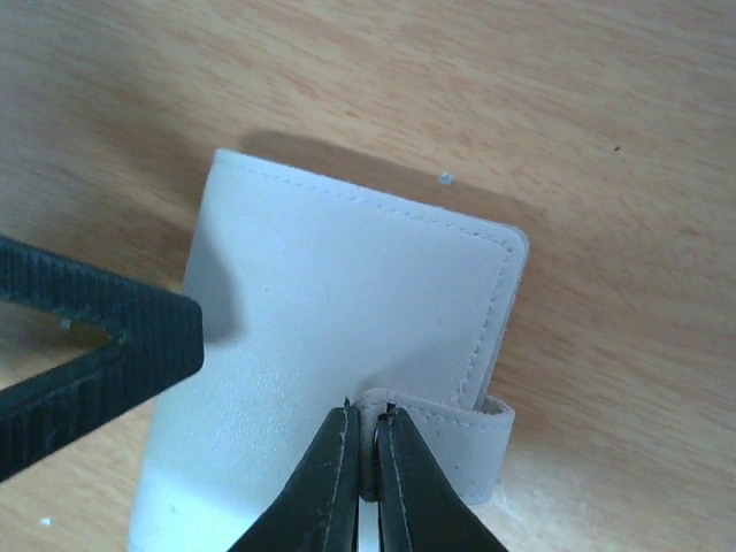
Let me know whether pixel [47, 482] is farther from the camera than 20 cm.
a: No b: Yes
a

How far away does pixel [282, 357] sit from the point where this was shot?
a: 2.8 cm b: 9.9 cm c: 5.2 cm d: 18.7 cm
b

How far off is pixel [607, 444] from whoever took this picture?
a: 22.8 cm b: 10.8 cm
b

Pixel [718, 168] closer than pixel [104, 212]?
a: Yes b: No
a

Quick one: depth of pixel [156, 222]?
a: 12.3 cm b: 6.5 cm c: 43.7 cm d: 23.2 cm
a

